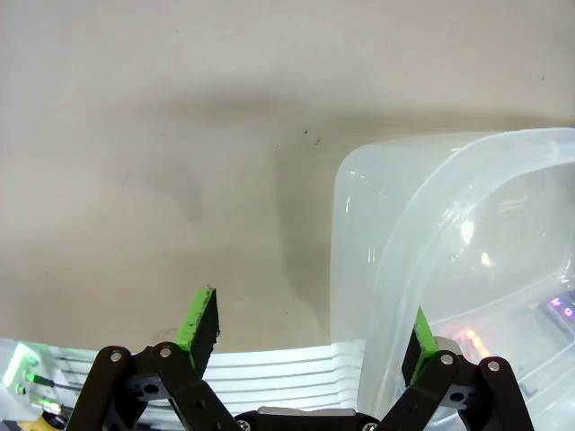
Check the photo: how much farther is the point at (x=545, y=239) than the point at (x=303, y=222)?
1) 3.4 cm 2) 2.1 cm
1)
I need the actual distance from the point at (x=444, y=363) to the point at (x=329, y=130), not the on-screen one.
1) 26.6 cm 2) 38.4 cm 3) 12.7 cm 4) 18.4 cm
3)
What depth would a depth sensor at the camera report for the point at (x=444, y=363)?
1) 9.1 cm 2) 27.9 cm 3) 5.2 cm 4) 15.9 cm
1)
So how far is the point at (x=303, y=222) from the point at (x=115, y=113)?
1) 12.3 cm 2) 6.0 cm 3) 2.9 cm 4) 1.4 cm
1)
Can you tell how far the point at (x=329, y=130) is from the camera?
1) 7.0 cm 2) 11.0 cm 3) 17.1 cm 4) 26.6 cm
3)
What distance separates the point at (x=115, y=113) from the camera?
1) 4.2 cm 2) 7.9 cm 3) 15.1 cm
3)
